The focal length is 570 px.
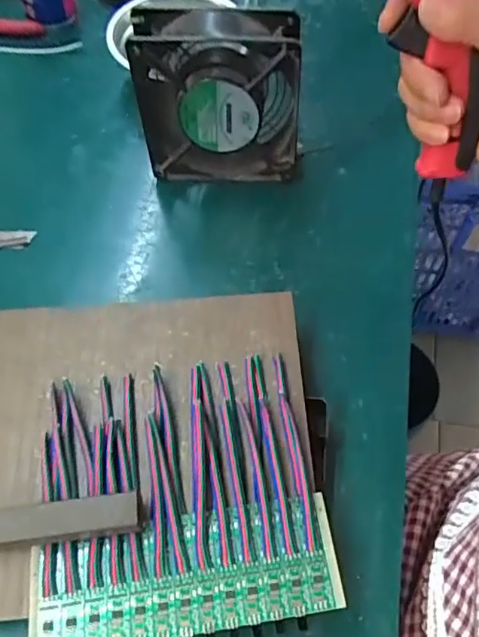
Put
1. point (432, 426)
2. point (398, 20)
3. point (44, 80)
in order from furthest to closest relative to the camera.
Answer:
point (432, 426)
point (44, 80)
point (398, 20)

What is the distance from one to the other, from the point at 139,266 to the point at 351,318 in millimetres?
170

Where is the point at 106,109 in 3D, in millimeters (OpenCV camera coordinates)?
(-118, -185, 562)

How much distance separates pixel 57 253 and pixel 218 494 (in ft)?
0.819

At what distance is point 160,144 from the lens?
496 mm

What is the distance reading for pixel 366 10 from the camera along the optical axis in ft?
2.105

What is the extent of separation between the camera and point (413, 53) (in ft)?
1.142

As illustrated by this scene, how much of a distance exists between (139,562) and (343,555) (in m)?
0.120

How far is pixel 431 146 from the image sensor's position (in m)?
0.369

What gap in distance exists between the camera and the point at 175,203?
51.2 centimetres

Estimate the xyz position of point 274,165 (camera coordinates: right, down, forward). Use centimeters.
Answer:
(3.0, -12.5, 50.2)

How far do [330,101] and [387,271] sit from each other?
21.0 centimetres

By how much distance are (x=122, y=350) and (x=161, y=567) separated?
0.477 ft

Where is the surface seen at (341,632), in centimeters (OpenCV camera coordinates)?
(5.8, 18.0, 30.6)

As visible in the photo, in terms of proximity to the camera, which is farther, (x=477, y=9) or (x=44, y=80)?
(x=44, y=80)

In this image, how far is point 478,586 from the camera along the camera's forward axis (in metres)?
0.336

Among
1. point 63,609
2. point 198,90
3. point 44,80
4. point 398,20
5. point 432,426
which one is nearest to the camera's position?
point 63,609

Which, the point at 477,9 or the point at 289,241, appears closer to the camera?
the point at 477,9

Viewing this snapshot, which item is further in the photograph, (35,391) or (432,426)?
(432,426)

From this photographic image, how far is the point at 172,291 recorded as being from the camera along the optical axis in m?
0.447

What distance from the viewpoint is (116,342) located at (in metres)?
0.390

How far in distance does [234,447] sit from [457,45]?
0.836 feet

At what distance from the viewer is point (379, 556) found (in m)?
0.330
